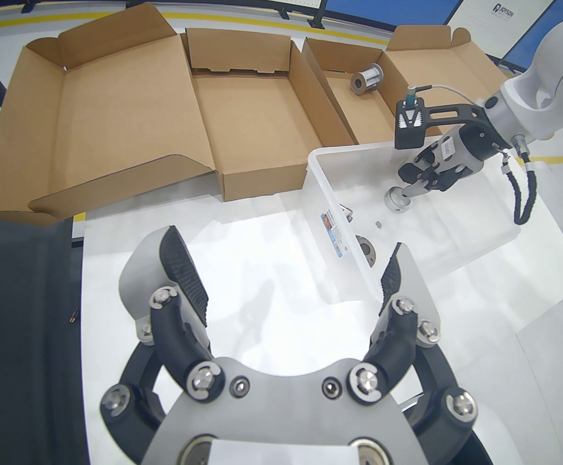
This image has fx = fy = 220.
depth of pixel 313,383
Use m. 0.061 metres
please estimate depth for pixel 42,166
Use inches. 10.3 inches
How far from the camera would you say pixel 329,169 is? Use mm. 323 millimetres
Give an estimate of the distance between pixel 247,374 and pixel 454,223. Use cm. 48.1 centimetres
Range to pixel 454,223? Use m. 0.406 metres
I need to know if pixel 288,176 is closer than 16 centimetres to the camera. no
